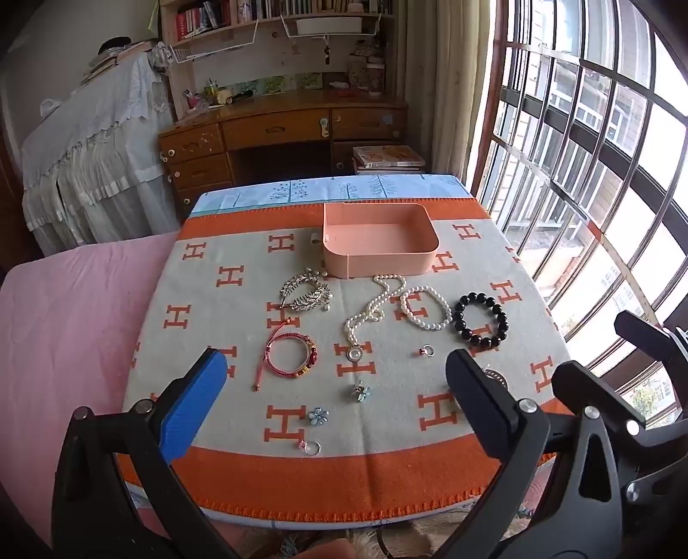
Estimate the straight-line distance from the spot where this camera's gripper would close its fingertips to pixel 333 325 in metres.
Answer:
0.219

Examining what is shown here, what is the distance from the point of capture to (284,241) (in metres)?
0.462

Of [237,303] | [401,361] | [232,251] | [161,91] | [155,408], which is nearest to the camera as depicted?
[155,408]

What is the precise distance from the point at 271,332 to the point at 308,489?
0.208 m

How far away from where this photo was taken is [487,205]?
104.7 centimetres

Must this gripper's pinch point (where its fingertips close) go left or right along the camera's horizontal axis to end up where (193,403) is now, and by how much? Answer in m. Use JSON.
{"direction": "left", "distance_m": 0.050}

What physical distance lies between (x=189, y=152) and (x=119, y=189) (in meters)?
0.459

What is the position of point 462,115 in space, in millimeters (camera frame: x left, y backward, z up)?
(-377, -630, 465)

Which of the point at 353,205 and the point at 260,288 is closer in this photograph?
the point at 260,288

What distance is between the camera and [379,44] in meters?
1.084

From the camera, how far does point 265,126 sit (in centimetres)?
102.4

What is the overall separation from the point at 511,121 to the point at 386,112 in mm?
548

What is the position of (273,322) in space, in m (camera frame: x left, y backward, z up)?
(0.087, -0.351, -0.071)

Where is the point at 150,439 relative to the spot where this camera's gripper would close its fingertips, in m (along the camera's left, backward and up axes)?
(0.050, 0.084, -0.011)

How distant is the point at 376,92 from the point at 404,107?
242 mm

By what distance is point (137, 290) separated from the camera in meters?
0.545

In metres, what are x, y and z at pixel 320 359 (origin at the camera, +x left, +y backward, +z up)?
(0.020, -0.313, -0.109)

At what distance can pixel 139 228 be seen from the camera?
1.177 meters

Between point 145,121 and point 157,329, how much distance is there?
124.6 cm

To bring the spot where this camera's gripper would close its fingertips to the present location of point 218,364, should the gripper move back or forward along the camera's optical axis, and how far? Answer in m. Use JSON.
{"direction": "back", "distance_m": 0.034}

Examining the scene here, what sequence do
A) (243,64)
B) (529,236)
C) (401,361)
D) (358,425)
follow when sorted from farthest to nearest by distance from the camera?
(243,64) → (529,236) → (401,361) → (358,425)

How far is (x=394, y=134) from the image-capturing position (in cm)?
110.4

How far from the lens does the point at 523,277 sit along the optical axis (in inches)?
15.21

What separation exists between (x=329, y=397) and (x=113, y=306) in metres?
0.631

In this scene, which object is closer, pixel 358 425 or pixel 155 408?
pixel 155 408

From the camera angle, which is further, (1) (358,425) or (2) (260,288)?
(2) (260,288)

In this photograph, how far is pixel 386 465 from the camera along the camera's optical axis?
22.2 cm
